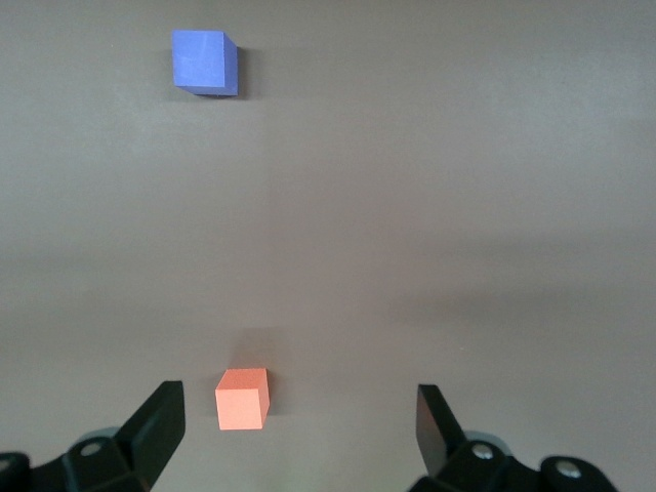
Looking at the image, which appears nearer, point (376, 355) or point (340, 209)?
point (340, 209)

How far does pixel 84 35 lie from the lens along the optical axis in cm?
50.2

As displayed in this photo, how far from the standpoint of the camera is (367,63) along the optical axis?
1.662ft

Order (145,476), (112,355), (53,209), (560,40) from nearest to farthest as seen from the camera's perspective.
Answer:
1. (145,476)
2. (560,40)
3. (53,209)
4. (112,355)

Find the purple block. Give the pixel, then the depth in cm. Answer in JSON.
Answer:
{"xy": [203, 60], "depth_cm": 45.2}

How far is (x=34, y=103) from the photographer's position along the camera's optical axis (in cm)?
52.0

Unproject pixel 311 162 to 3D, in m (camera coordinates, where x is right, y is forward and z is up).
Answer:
(-0.026, 0.533, 0.114)

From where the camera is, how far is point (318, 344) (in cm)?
58.9

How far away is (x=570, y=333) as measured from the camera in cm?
58.1

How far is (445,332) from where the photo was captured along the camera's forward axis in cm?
58.3

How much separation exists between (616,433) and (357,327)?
445mm

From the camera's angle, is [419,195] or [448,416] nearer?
[448,416]

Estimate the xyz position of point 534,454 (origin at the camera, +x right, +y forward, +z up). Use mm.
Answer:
(324, 625, -329)

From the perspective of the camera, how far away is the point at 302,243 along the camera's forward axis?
55.7 centimetres

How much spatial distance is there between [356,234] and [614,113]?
374mm

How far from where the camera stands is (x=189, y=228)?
0.55 m

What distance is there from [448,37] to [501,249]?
29.0 centimetres

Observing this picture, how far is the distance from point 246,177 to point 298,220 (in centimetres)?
9.2

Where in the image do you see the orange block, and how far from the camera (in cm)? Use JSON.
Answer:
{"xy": [243, 398], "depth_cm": 54.5}
